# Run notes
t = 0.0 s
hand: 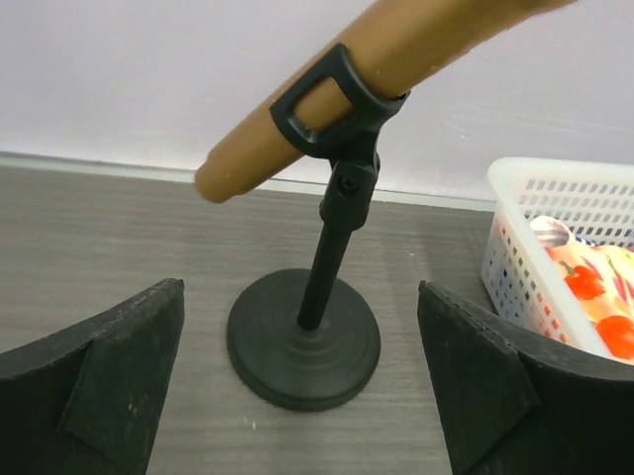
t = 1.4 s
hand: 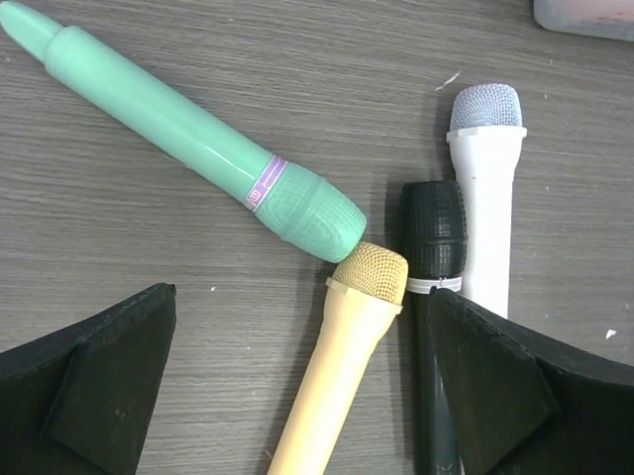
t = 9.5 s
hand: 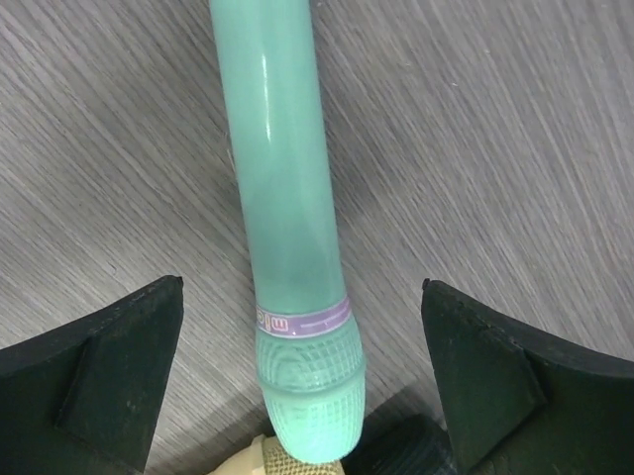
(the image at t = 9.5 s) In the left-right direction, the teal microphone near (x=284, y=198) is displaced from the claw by 0.5 centimeters to the left.
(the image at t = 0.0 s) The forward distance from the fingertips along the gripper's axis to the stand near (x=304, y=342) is 5.4 centimeters.
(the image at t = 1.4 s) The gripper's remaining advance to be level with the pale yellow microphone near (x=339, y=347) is 3.4 centimeters.
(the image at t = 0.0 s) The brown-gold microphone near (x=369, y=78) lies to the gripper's right.
